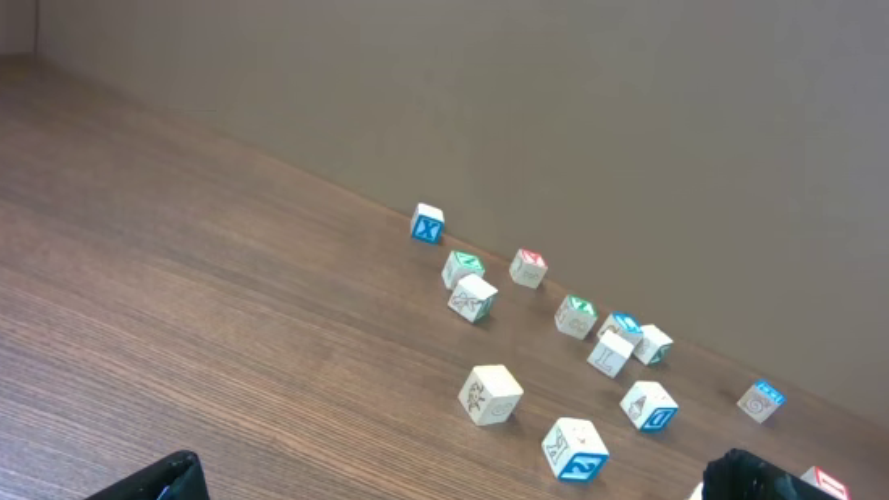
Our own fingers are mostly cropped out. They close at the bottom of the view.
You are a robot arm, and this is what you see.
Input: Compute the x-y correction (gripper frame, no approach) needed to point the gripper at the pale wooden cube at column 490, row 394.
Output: Right: 1.8 centimetres, then down: 14.9 centimetres.
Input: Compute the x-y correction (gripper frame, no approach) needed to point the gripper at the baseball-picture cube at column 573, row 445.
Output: Right: 7.3 centimetres, then down: 17.5 centimetres.
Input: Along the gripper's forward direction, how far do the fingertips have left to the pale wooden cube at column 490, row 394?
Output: 22.3 centimetres.
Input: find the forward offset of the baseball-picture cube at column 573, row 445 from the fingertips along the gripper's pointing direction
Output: 20.0 centimetres.
